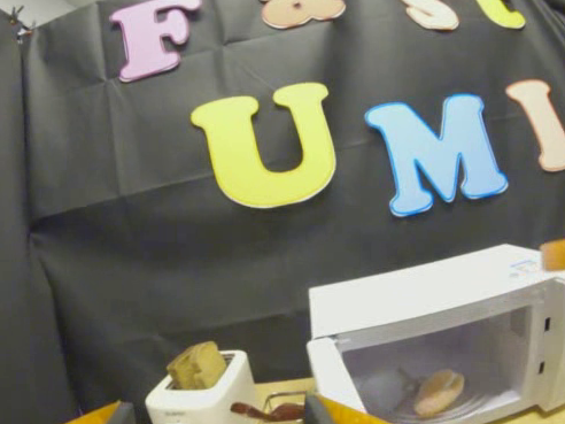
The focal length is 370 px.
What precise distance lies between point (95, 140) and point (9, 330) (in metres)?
0.601

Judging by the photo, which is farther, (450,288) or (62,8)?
(62,8)

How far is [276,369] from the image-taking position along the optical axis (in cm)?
81.6

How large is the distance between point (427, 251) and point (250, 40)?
80.7 centimetres

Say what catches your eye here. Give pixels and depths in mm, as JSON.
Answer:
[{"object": "white microwave", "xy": [455, 308], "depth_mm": 426}]

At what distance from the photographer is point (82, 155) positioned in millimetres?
864

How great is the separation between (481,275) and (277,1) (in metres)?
1.019

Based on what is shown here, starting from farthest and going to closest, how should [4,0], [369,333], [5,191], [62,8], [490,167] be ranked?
[62,8] → [4,0] → [490,167] → [5,191] → [369,333]

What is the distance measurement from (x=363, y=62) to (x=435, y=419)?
96.3 cm

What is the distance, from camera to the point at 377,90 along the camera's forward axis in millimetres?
931

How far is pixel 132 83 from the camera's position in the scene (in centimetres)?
93.4

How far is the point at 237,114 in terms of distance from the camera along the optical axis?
2.987 ft

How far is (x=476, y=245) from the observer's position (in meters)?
0.868

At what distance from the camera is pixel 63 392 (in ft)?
2.309

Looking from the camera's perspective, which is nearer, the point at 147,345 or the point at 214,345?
the point at 214,345

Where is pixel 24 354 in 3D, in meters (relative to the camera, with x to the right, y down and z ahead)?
(-0.582, 0.372, 0.631)

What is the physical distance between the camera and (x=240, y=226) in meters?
0.855

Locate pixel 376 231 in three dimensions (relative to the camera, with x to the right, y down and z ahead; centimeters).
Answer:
(22.8, 5.0, 86.9)
